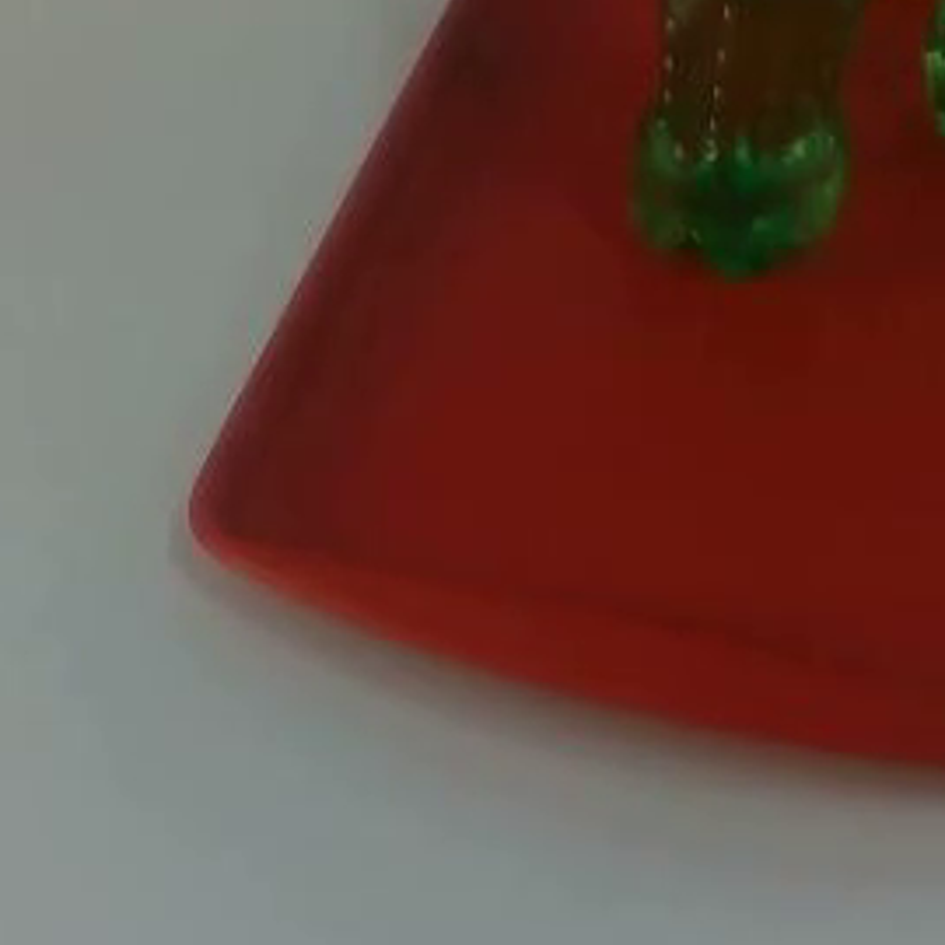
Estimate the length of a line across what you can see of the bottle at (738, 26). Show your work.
Actual size ≈ 4.9 cm
Endpoints: (663, 17), (851, 41)
Size in pixels = √((851 - 663)² + (41 - 17)²) = 190 px
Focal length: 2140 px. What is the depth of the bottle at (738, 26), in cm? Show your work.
Distance = focal length · actual size / size in pixels = 2140 · 4.9 / 190 = 55.2 cm
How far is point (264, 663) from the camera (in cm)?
52.0
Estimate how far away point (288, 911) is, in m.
0.474
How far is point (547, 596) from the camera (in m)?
0.523
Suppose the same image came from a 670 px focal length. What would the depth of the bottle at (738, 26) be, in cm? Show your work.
Distance = focal length · actual size / size in pixels = 670 · 4.9 / 190 = 17.3 cm
